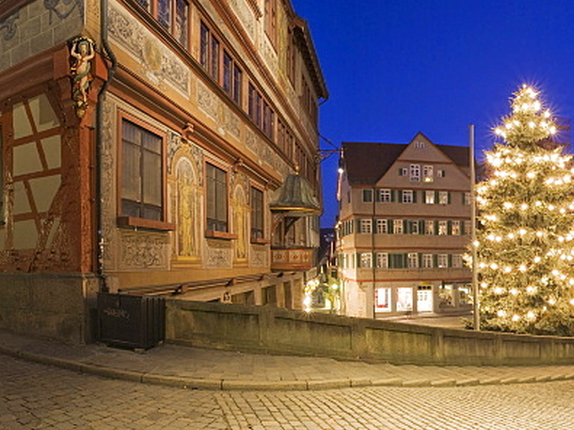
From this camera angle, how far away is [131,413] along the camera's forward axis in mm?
6514

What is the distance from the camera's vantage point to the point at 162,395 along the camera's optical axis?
747 centimetres

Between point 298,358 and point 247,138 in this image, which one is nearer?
point 298,358

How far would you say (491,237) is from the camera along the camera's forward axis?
61.5 ft

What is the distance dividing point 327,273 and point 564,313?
3532 centimetres

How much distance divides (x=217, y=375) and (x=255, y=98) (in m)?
15.7

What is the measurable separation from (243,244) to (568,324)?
9329 mm

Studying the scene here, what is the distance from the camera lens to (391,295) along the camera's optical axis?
1872 inches

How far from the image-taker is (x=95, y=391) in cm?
739

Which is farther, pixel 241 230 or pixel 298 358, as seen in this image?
pixel 241 230

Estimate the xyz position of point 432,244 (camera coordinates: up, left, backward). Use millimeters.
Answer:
(-2218, -10252, -48532)

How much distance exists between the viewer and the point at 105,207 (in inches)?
427

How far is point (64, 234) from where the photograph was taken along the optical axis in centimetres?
1049

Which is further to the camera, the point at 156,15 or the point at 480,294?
the point at 480,294

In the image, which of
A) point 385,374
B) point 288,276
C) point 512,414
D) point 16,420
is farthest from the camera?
point 288,276

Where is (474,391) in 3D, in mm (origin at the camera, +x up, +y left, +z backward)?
(-2621, -2627, -9768)

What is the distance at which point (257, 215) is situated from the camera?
23150 mm

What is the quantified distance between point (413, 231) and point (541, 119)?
97.1 ft

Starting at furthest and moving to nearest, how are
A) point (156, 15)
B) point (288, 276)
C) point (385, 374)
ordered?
point (288, 276) → point (156, 15) → point (385, 374)

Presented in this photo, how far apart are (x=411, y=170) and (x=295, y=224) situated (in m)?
19.4

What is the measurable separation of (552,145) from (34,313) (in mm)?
15343

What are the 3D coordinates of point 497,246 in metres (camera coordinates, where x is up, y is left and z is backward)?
(-0.87, -5.64, -18.69)

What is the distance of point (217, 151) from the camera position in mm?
17434
